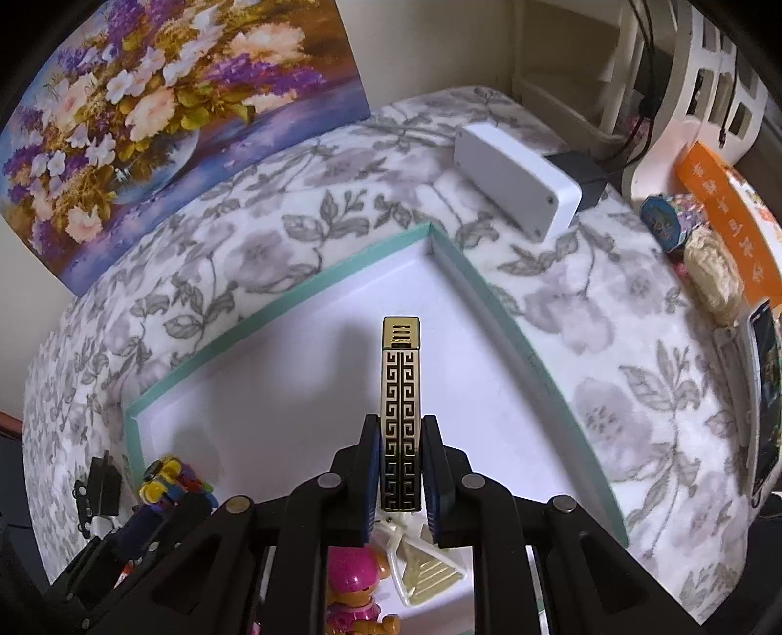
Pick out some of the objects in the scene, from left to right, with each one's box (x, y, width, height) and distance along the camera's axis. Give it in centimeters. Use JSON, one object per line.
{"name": "white tray", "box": [126, 233, 501, 402], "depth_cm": 18.0}
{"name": "white rectangular box", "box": [454, 122, 128, 120], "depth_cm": 16.5}
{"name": "black power adapter", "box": [544, 150, 64, 62], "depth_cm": 17.0}

